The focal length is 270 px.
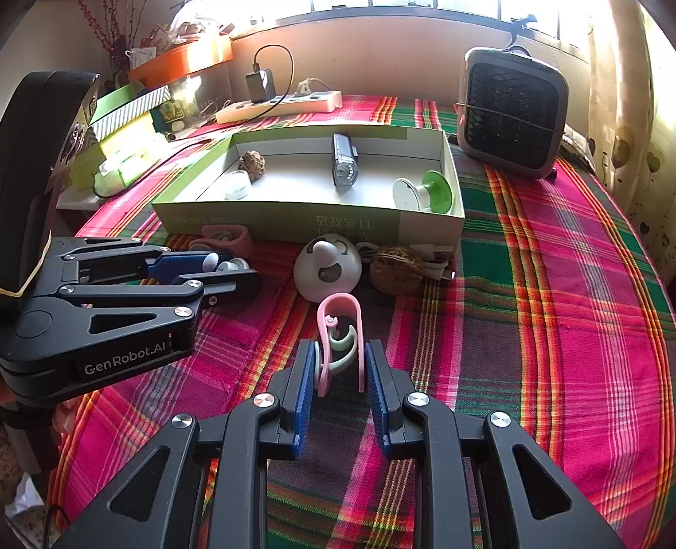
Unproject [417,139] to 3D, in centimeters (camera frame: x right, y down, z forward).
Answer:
(7.9, -13.4, 24.1)

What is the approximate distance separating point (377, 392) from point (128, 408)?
0.148 metres

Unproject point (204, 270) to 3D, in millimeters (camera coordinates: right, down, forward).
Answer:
(-77, -3, 145)

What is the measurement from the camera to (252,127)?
40.2 centimetres

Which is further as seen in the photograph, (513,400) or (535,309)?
(535,309)

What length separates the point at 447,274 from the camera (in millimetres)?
154

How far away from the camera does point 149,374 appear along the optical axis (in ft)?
0.424

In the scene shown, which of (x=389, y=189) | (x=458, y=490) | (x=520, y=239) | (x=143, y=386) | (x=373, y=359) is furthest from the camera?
(x=389, y=189)

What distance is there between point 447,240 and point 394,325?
0.195ft

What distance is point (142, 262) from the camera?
13.0 cm

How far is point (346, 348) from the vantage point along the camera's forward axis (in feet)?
0.395

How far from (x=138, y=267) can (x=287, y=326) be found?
9.7 centimetres

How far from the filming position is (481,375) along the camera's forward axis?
11.6cm

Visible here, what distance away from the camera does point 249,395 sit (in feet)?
0.397

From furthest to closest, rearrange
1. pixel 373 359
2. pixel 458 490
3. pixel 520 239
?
pixel 520 239, pixel 373 359, pixel 458 490

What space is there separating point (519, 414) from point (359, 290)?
0.370 ft

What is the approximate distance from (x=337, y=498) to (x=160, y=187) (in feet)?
1.255

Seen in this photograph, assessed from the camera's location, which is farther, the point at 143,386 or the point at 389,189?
the point at 389,189

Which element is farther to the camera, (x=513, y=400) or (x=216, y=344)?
(x=216, y=344)

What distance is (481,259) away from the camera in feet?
0.536

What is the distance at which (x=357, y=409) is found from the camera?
0.371ft

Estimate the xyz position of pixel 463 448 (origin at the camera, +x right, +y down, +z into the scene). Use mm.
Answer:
(36, 50, 61)

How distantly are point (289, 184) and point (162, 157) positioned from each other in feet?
1.052
